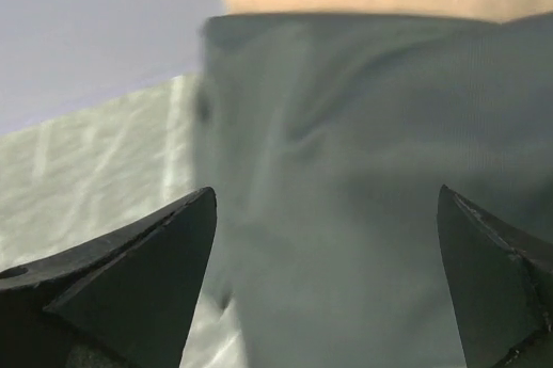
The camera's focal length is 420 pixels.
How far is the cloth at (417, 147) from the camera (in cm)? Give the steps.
True size ≈ 17.2 cm
Opposite edges: (407, 16), (434, 366)
Size in the image = √((434 - 407)² + (366 - 16)²) = 351 px
Depth = focal length · true size / size in the image = 420 · 17.2 / 351 = 20.6 cm
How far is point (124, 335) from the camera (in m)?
0.09
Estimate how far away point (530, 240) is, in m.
0.10
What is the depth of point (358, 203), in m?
0.21
